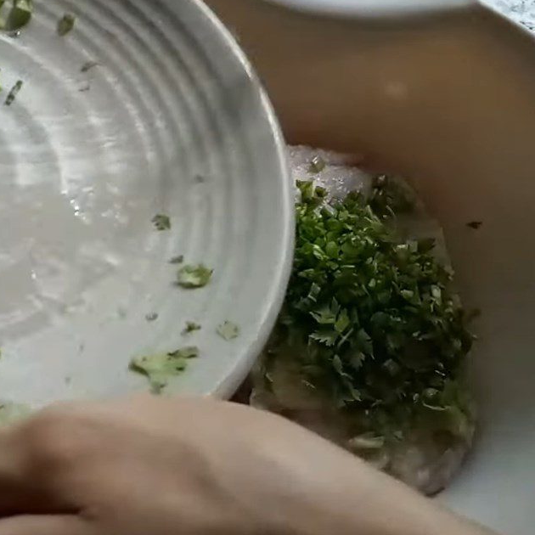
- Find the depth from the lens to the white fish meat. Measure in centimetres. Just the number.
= 55.8
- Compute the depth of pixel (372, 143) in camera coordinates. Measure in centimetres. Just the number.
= 62.0
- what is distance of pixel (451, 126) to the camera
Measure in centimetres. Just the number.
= 59.5
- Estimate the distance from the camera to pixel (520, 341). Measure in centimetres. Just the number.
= 57.4
